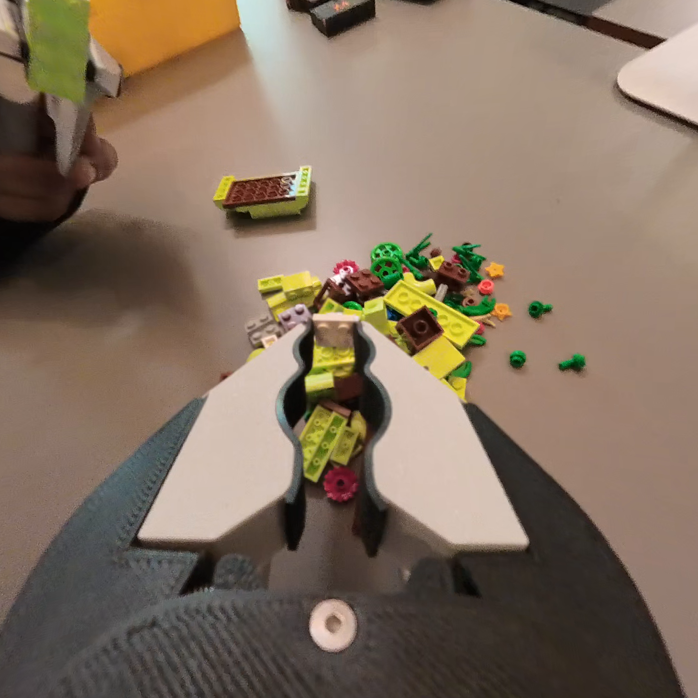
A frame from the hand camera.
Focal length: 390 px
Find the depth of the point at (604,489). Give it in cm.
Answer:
15.9 cm.
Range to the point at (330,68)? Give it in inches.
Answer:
13.8 in.
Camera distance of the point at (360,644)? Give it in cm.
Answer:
4.8 cm.
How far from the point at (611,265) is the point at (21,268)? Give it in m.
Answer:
0.376 m.
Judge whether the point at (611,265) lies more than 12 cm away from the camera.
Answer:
Yes.
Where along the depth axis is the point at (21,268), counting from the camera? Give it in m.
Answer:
0.265 m.
